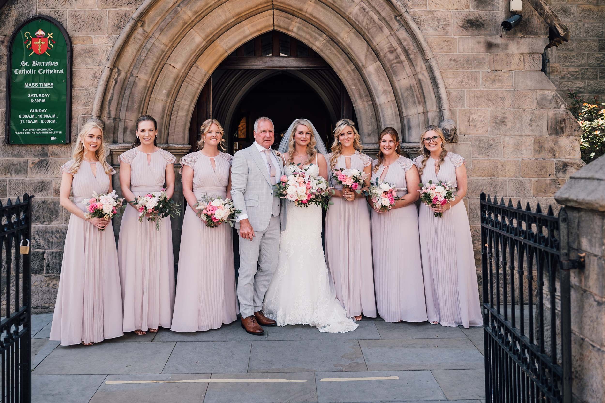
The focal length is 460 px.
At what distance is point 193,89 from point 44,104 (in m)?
1.67

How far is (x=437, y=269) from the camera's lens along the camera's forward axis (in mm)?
4703

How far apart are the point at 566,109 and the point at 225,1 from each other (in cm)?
416

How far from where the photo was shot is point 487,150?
212 inches

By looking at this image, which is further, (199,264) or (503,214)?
(199,264)

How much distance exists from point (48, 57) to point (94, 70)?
530 millimetres

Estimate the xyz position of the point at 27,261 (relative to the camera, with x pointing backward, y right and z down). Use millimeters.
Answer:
(-2943, -1748, 380)

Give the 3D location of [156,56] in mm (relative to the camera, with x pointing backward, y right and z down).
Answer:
(-5289, -1672, -1660)

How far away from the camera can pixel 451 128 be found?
5203mm

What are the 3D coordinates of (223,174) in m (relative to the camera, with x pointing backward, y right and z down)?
(-4.63, -0.79, -0.27)

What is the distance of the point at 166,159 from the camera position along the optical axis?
4.63m

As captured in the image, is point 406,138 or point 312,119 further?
point 312,119

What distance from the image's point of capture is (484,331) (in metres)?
3.10

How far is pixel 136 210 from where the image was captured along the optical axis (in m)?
4.46

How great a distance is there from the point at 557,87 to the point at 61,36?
698 cm

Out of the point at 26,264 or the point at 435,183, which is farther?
the point at 435,183

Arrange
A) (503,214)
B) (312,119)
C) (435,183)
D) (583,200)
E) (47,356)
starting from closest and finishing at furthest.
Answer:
1. (583,200)
2. (503,214)
3. (47,356)
4. (435,183)
5. (312,119)

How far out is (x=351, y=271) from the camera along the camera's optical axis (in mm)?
4883

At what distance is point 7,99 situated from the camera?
521 centimetres

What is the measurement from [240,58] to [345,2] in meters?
1.58

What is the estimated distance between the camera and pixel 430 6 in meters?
5.35

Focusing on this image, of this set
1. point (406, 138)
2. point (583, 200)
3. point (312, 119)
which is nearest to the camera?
point (583, 200)

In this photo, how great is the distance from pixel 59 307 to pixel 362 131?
12.5 ft
